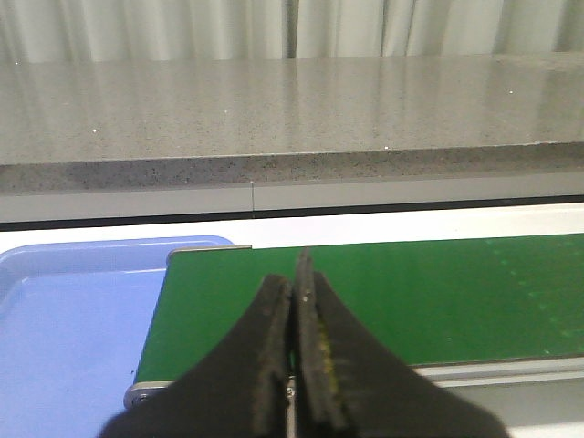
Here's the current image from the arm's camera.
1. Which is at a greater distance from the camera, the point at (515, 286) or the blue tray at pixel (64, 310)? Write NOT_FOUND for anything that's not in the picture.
blue tray at pixel (64, 310)
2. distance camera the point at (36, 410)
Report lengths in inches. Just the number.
13.9
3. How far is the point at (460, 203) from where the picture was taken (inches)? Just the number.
25.4
